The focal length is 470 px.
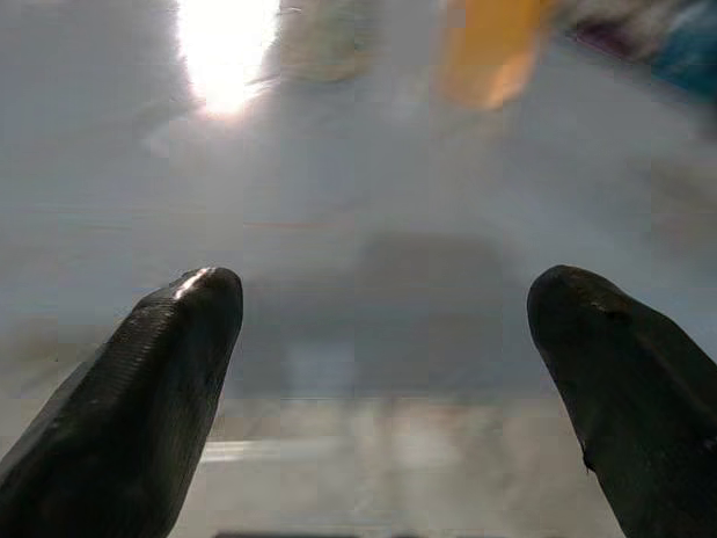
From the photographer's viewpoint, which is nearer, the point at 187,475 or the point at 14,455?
the point at 14,455

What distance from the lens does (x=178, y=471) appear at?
7.3 centimetres

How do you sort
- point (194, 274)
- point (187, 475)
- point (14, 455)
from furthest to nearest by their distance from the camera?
point (194, 274), point (187, 475), point (14, 455)

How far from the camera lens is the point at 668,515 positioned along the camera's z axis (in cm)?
6.4

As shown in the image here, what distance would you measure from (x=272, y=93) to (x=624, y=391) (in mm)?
277

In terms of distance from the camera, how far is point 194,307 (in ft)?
0.257

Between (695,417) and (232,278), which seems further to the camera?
(232,278)

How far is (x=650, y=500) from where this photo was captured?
0.067m

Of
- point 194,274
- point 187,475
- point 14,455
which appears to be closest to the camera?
point 14,455

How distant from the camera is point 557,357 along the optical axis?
9.3 cm

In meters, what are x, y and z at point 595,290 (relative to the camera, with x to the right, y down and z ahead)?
(0.042, 0.004, 0.083)

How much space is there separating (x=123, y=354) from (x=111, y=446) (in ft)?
0.044

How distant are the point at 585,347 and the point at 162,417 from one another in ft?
0.227

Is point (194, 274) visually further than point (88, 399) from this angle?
Yes

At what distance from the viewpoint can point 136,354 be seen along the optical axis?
0.213 ft

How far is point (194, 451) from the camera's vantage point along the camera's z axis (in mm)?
79

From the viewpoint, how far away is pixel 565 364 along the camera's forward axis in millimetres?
90

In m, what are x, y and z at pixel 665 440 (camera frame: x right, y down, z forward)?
(0.042, 0.023, 0.064)

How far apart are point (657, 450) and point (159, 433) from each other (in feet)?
0.226

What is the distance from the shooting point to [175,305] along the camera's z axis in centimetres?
7.6

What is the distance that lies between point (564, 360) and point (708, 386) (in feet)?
0.098

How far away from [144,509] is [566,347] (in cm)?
7.5

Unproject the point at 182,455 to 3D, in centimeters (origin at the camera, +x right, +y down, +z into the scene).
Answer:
(-2.7, 2.9, 7.3)
